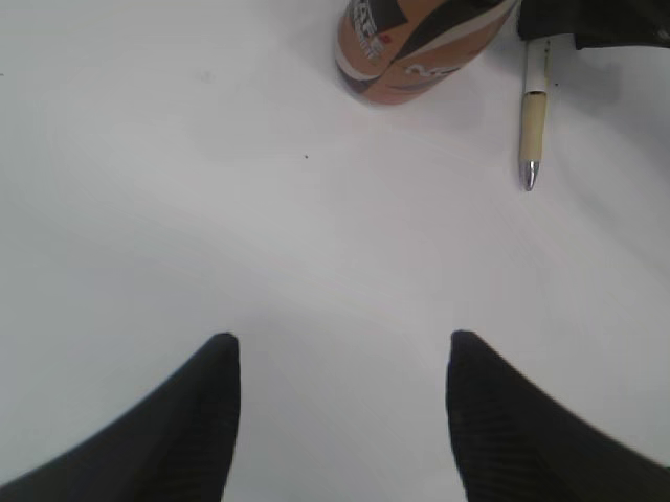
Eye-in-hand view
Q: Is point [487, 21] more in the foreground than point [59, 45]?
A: yes
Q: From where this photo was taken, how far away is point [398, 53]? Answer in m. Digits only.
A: 0.204
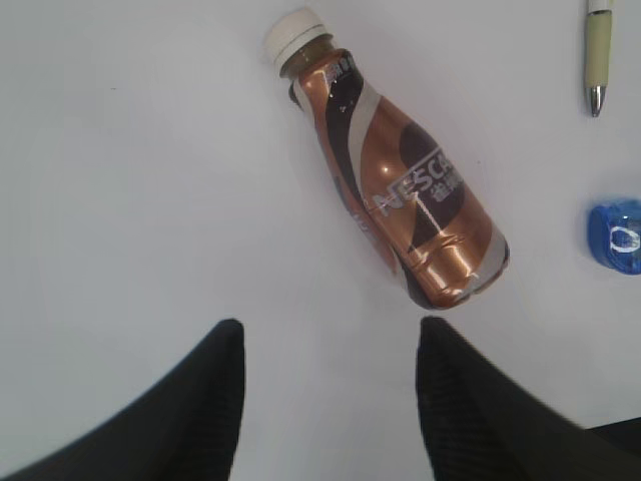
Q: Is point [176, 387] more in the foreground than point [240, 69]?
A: yes
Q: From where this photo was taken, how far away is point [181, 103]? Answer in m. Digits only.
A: 0.284
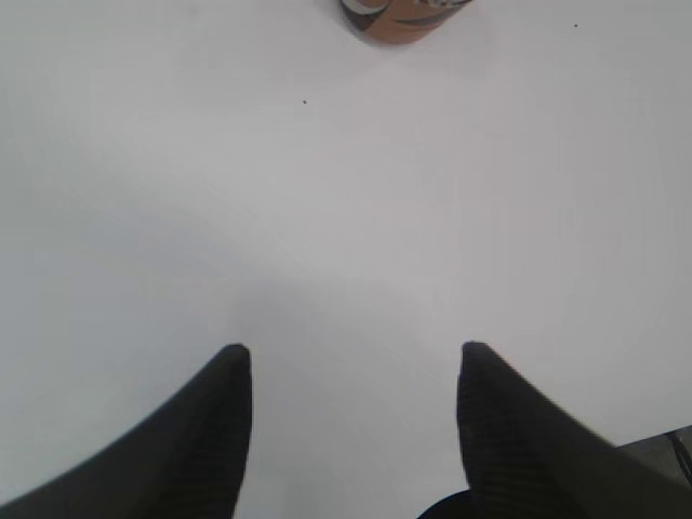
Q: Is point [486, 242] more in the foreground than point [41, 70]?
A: no
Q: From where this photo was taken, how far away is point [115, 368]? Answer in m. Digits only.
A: 0.237
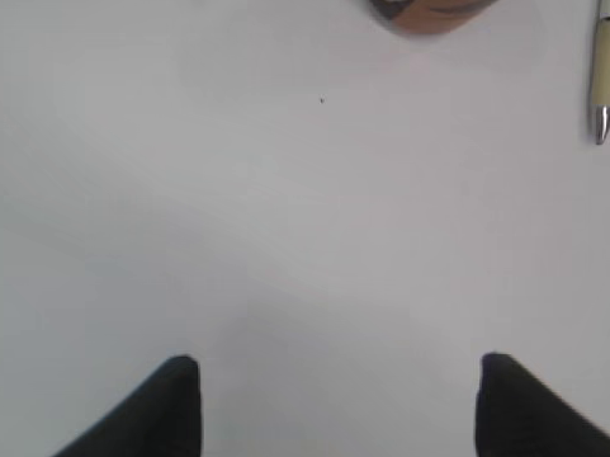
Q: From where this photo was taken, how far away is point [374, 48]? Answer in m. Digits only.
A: 0.263
